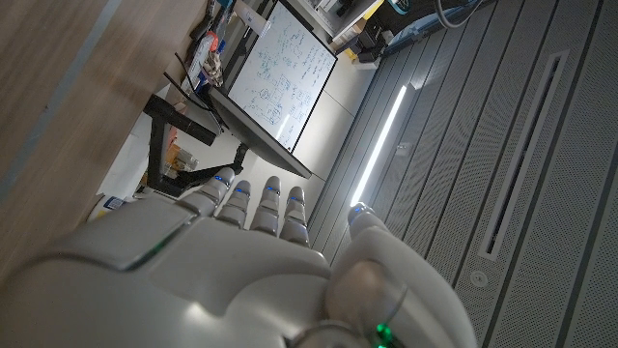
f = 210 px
1. From this vantage point, how far off is the spot at pixel (407, 117) (m)?
2.13
2. In terms of distance to the camera, which is greater: the spot at pixel (273, 63) or the spot at pixel (509, 333)?
spot at pixel (273, 63)
3. How far into the scene is the spot at pixel (401, 92), counting from the camera (m)?
2.23
4. Say the depth of the spot at pixel (440, 149). In m, please.
1.68
5. Of the spot at pixel (347, 155) and the spot at pixel (282, 60), which is a longer way from the camera?
spot at pixel (347, 155)
6. Kindly provide the distance between the spot at pixel (440, 149) and the spot at pixel (401, 92). In m, please.
0.83
